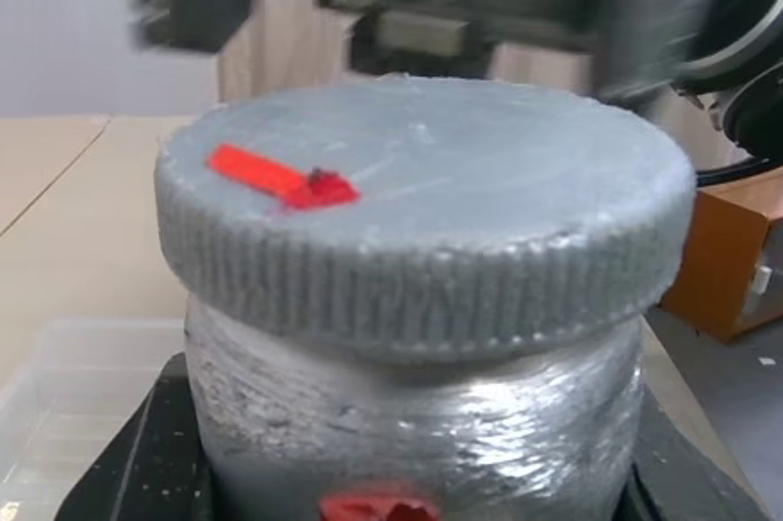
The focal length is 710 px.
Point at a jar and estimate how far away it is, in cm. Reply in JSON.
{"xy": [350, 384], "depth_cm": 5.6}
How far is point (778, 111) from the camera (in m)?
0.30
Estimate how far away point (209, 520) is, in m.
0.07
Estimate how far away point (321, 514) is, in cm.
6.0
